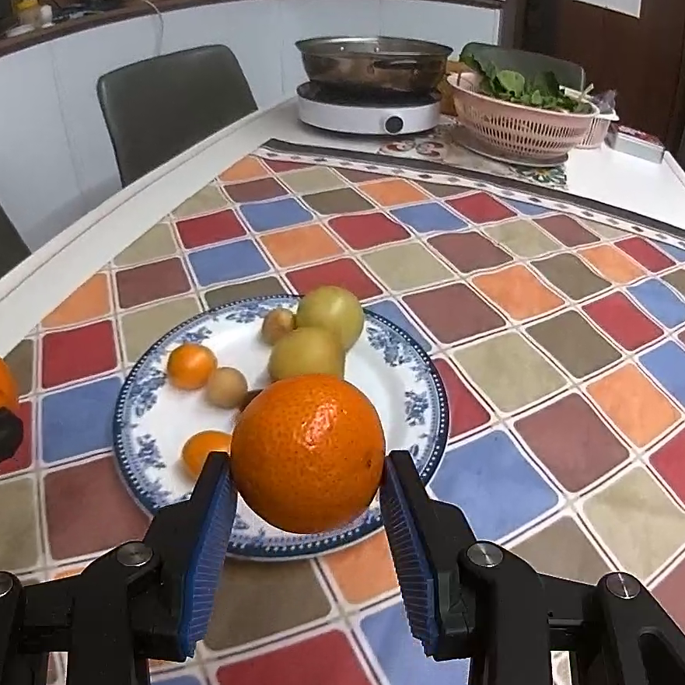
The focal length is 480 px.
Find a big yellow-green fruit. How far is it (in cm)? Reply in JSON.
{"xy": [329, 307], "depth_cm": 32.5}
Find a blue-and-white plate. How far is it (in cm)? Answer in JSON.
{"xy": [155, 416], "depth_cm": 30.3}
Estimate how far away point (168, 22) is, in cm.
113.5
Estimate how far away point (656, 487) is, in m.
0.248
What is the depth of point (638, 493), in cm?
24.7
